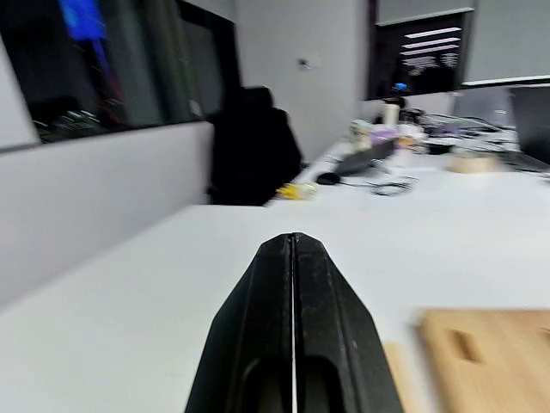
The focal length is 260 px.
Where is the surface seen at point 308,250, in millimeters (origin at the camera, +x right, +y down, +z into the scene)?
(7, 8, 81)

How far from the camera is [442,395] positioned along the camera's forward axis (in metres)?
0.220

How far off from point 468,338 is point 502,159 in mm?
894

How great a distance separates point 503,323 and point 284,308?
1.001ft

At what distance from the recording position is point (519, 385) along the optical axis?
0.672 feet

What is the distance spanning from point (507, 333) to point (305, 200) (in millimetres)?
508

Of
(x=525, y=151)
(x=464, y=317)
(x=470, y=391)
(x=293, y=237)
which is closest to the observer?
(x=293, y=237)

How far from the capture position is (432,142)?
1.188m

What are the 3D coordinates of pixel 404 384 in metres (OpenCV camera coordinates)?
(0.100, 0.134, 0.219)

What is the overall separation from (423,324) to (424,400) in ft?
0.270

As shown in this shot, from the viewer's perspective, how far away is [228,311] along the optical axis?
0.064 metres

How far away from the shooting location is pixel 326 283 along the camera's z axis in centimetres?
6.8

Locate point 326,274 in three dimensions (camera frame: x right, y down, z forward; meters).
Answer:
(0.012, 0.014, 0.071)

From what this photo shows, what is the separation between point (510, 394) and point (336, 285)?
0.240m

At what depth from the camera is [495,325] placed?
0.848 feet

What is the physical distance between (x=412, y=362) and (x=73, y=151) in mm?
1226

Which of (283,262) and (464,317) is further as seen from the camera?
(464,317)

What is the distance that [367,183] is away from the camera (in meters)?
0.789

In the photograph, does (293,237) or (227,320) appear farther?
(293,237)

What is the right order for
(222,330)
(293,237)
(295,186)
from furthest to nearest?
1. (295,186)
2. (293,237)
3. (222,330)

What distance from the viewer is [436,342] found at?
248 millimetres

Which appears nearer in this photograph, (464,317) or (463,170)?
(464,317)

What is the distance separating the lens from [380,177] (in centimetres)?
83.4
